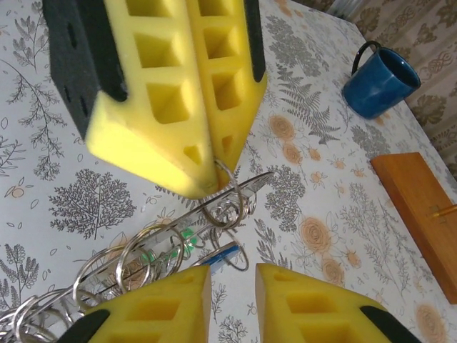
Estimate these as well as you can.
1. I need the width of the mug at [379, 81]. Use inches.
4.6 in
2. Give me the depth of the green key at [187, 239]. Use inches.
9.4 in
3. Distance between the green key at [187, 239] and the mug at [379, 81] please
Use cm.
38.0 cm
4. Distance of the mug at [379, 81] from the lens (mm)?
426 mm
